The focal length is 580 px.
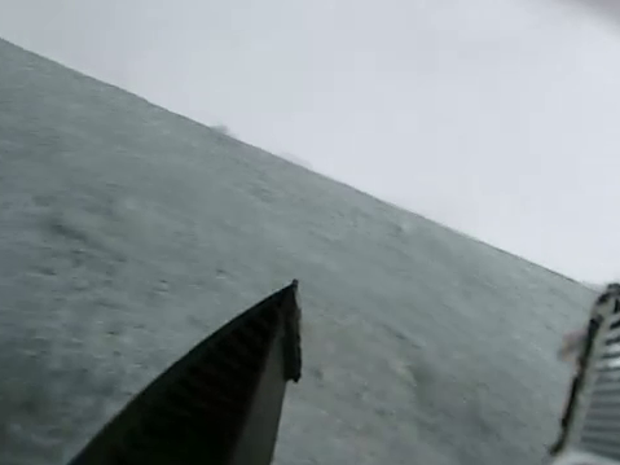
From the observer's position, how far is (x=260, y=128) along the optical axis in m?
0.450

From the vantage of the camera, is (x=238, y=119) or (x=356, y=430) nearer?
(x=356, y=430)

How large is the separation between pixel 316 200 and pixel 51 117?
0.184 metres

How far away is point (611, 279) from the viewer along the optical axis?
20.48 inches

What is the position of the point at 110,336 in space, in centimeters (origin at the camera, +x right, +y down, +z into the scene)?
(-8.7, 4.5, 26.1)

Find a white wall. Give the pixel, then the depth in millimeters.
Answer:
(438, 60), 416 millimeters

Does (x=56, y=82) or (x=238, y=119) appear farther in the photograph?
(x=238, y=119)

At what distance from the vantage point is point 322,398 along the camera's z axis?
0.931 feet

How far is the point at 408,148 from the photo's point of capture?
0.455 metres

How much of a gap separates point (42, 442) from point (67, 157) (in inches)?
7.31

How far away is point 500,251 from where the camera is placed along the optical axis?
496mm

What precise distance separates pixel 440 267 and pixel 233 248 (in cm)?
16.7

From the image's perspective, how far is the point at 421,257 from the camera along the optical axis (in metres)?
0.431

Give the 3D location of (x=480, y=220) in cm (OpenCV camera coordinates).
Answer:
(14.4, -1.0, 48.8)

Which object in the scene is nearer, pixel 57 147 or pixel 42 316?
pixel 42 316

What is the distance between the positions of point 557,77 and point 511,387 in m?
0.226

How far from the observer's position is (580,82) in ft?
1.382

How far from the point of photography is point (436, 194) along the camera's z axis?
47.7cm
